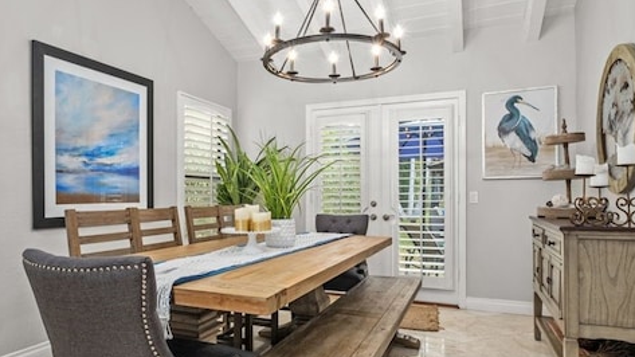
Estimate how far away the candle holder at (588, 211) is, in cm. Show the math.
Opposite edges: (569, 218), (613, 218)
Physical size: about 22.6 cm
Size in the image = 613 - 569 = 44 px
Focal length: about 430 px
Distance = focal length * physical size / size in the image = 430 * 22.6 / 44 = 220.9 cm
